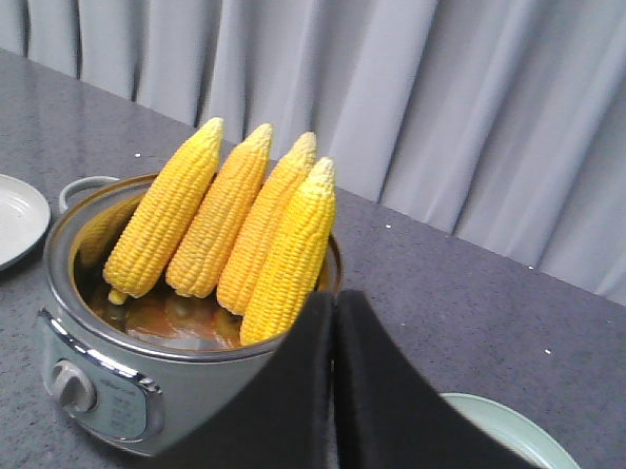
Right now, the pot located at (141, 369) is 0.27 m from the gripper tips.
